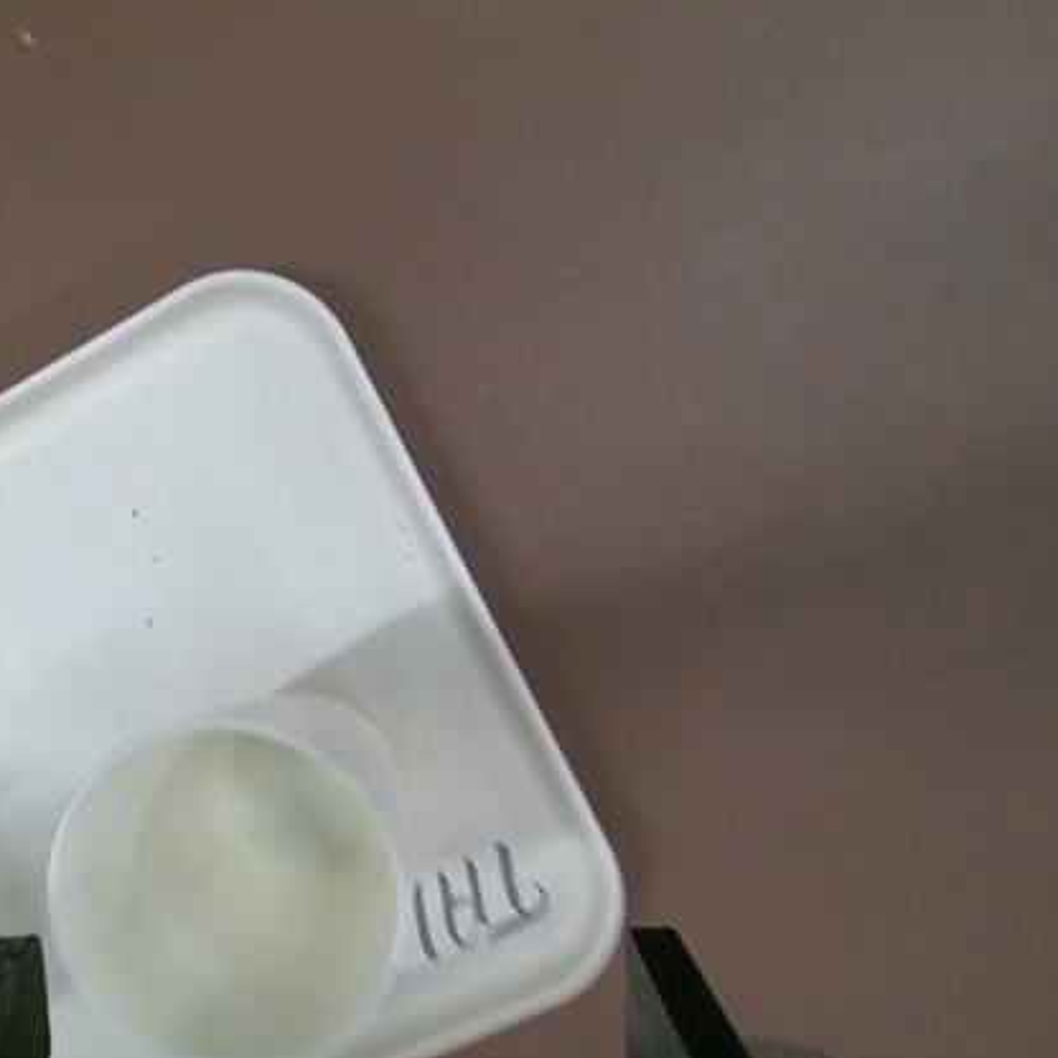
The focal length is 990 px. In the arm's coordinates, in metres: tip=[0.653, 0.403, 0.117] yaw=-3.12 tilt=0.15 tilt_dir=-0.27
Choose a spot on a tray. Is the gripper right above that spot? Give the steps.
Tray: at (92, 563)
Going straight down, the gripper lands at: (421, 771)
Error right in the image ≈ -0.095 m
Error up in the image ≈ 0.061 m
Image right, in the arm's axes = (cos(yaw), sin(yaw)) = (cos(-3.12), sin(-3.12)) = (-1.000, -0.022)
Image up, in the arm's axes = (-sin(yaw), cos(yaw)) = (0.022, -1.000)
Move = error right × image right + error up × image up = -0.095 × (-1.000, -0.022) + 0.061 × (0.022, -1.000) = (0.096, -0.059) m
Goal = tip + move = (0.653, 0.403) + (0.096, -0.059) = (0.749, 0.344) m
Length of the move = √(0.096² + (-0.059)²) = 0.113 m
Lined up (within 0.02 m)? 0.113 ≥ 0.02, so no
